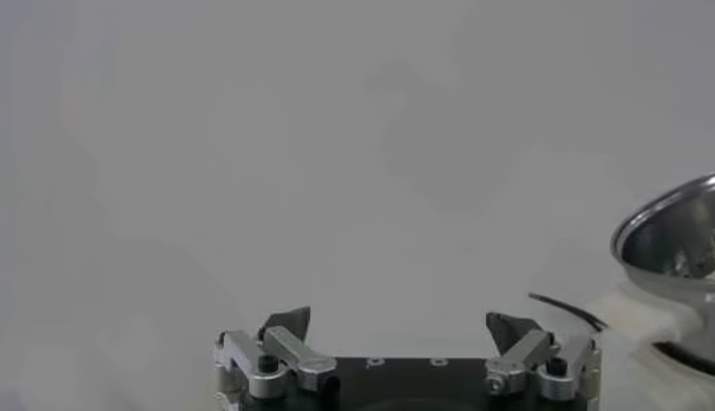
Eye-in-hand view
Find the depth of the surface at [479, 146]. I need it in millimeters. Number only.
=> 627
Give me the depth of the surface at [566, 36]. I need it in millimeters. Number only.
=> 613
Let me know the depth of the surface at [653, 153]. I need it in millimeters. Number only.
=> 630
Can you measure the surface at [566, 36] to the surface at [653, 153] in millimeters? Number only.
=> 217
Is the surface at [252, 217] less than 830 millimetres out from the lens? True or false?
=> True.
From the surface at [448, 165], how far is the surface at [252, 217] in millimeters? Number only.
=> 290
